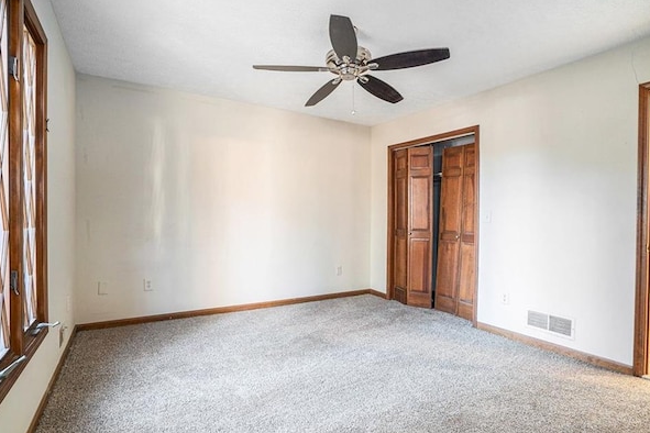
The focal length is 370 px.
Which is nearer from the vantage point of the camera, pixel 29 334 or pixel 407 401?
pixel 29 334

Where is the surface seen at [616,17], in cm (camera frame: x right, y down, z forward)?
(182, -124, 233)

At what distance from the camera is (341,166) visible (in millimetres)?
4996

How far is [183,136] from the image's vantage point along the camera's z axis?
12.7 ft

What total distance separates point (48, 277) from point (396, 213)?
3.80 metres

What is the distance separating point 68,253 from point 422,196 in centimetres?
373

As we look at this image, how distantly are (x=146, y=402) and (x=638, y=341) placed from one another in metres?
3.29

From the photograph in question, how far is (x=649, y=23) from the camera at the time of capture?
7.94 ft

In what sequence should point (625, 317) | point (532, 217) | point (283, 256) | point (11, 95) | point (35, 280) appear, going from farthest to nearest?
point (283, 256) → point (532, 217) → point (625, 317) → point (35, 280) → point (11, 95)

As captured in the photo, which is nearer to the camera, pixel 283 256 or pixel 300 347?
pixel 300 347

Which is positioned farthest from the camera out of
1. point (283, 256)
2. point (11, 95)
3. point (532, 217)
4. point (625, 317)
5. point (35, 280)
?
point (283, 256)

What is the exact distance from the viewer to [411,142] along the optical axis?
4.57 meters

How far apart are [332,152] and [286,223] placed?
1167 mm

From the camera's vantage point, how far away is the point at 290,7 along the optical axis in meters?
2.25

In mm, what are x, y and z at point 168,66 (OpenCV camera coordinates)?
(-1359, -1304, 3183)

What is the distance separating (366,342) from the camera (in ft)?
10.6

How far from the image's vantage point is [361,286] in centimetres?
519

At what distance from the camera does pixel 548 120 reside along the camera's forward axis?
3.17 m

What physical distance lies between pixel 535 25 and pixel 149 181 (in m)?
3.52

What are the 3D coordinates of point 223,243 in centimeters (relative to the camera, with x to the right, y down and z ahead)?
(-114, 31, 412)

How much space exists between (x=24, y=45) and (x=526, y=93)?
3.68m

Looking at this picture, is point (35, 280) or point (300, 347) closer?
point (35, 280)

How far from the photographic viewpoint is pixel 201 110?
3983mm
